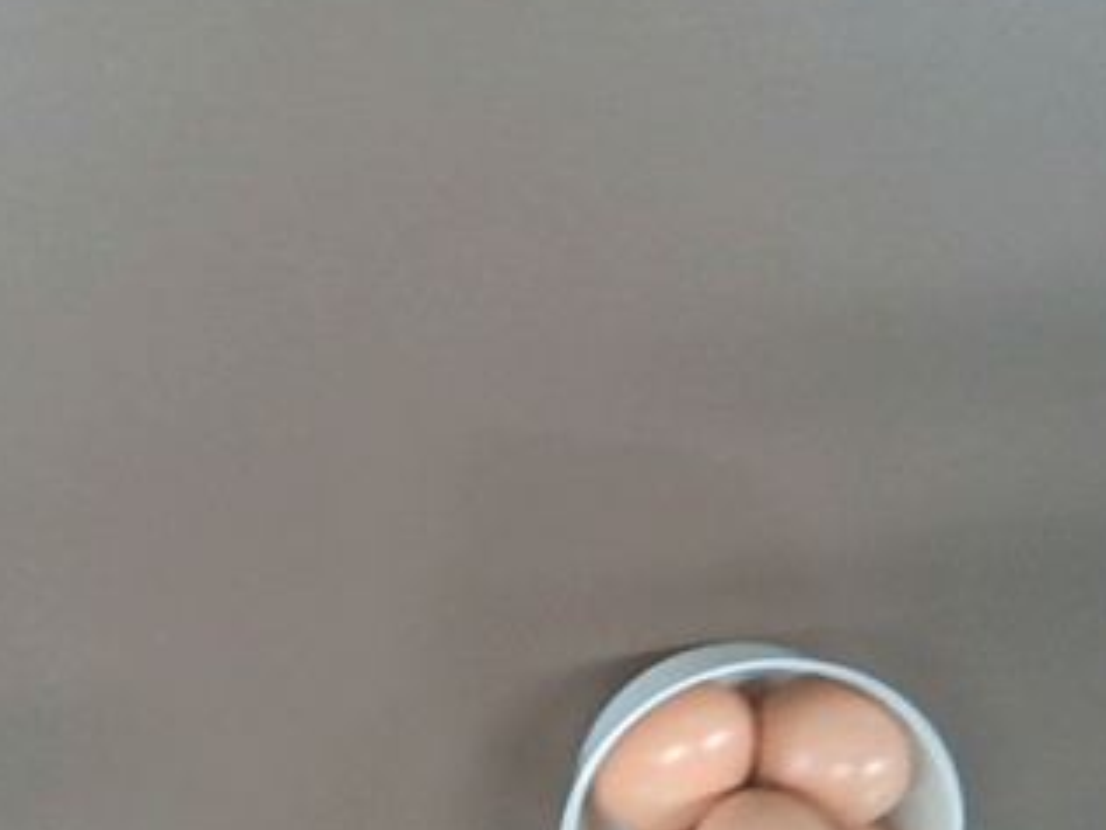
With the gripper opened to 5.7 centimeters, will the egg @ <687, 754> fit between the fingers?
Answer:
Yep
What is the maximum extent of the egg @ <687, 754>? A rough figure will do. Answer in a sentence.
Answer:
I make the egg @ <687, 754> about 5 centimeters.
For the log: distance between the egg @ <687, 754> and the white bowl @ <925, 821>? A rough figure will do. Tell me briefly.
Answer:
approx 8 centimeters
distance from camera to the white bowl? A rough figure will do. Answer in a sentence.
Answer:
It's roughly 41 centimeters from the lens.
